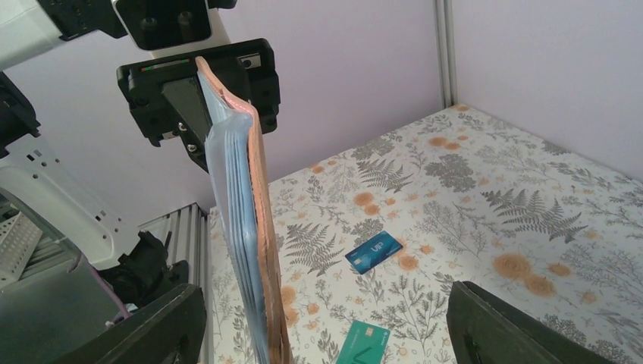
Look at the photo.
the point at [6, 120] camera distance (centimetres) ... 37.1
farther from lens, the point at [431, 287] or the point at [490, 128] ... point at [490, 128]
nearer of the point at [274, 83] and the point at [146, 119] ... point at [146, 119]
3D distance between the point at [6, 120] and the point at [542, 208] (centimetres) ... 73.8
